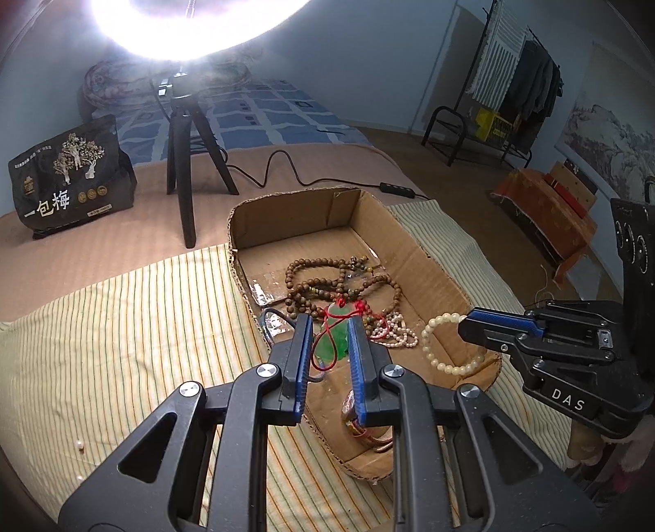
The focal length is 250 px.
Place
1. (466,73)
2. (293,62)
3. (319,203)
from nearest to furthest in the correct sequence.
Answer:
(319,203) < (293,62) < (466,73)

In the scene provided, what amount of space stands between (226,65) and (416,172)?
112.8 cm

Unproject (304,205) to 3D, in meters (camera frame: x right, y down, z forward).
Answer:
(-0.027, -0.060, 0.279)

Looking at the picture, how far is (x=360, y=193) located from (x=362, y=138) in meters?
0.42

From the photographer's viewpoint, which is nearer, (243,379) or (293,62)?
(243,379)

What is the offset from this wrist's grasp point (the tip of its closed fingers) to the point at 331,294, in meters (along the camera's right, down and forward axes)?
(0.004, 0.001, 0.123)

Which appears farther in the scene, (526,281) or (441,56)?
(441,56)

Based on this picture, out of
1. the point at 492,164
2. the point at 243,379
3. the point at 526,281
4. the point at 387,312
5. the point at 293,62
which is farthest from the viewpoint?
the point at 492,164

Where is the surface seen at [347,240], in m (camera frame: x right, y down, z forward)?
(0.024, -0.023, 0.314)

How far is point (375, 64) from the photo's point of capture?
1.32m

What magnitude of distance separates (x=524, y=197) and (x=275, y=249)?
156.4 centimetres

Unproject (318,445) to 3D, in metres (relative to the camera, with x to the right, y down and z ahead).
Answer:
(-0.008, 0.149, 0.160)

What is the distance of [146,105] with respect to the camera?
0.64 metres

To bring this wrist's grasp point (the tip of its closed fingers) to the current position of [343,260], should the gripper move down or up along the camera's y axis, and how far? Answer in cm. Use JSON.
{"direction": "up", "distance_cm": 3.3}

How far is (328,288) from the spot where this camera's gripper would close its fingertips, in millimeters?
128

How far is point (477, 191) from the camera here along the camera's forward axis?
1396mm

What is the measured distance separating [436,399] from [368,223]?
255 millimetres

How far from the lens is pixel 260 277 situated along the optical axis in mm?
250

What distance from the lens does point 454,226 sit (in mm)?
406

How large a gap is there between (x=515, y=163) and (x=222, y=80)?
10.209 ft

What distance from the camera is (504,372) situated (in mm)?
228

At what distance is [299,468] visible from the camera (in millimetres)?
144

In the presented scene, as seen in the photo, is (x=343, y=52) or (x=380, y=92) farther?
(x=380, y=92)

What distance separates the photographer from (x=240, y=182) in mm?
373

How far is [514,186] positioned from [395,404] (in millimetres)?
1658

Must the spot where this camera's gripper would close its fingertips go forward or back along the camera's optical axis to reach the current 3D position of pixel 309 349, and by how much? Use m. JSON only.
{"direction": "back", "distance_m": 0.038}

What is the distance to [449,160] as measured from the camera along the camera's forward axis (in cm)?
153.6
